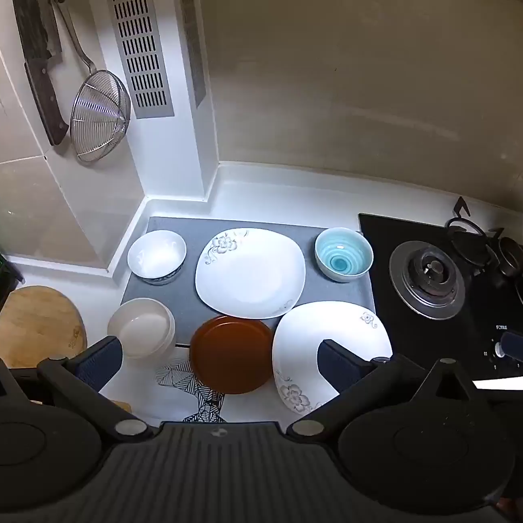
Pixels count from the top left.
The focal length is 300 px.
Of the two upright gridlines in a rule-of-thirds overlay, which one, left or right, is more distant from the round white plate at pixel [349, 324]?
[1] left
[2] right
1
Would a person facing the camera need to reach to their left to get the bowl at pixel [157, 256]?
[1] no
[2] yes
1
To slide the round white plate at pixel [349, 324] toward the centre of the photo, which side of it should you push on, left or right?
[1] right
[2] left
1
